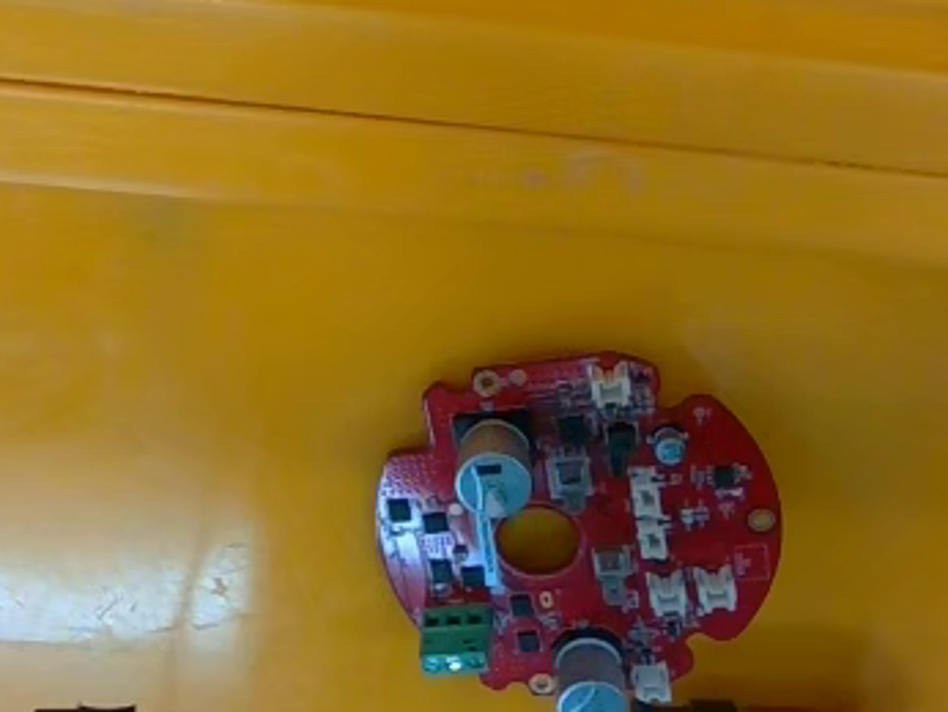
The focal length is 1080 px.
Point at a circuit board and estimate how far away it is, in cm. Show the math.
Pixel: (664, 527)
Endpoints: (379, 525), (779, 525)
Apparent span = 779 - 379 = 400 px
Real span: about 9.0 cm
Distance = focal length * real span / apparent span = 1080 * 9.0 / 400 = 24.3 cm
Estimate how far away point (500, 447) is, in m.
0.226
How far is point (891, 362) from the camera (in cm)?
24.6
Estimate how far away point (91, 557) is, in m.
0.256
